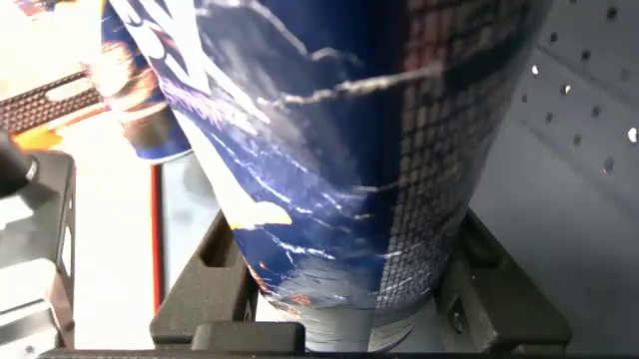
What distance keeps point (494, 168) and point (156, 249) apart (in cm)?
26.3

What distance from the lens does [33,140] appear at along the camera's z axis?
53.6 cm

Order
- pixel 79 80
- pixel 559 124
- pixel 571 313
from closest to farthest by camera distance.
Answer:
pixel 571 313 < pixel 559 124 < pixel 79 80

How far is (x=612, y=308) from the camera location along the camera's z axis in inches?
7.15

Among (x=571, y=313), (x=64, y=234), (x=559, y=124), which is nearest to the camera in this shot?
(x=571, y=313)

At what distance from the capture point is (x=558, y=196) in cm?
22.4

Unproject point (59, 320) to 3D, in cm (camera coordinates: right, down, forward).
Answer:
(-27.9, 15.3, 35.0)

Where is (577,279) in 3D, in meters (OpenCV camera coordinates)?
(0.155, 0.060, 0.193)

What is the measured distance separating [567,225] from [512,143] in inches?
2.94

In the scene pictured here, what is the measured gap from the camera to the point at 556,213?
0.218 meters

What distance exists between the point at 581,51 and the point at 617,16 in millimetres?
26

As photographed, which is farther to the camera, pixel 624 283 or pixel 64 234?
pixel 64 234

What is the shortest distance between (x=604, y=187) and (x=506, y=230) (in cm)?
7.2

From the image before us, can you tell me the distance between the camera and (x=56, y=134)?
54.8 centimetres

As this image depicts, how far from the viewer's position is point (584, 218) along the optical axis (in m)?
0.213

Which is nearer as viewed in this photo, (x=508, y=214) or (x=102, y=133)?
(x=508, y=214)

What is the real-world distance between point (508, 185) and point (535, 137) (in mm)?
52

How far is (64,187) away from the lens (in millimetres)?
444

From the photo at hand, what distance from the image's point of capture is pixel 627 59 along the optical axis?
0.179m

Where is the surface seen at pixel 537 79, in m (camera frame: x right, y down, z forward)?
(0.161, -0.073, 0.237)

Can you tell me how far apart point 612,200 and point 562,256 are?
0.179 feet

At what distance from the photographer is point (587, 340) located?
0.176m

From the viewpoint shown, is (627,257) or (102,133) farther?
(102,133)
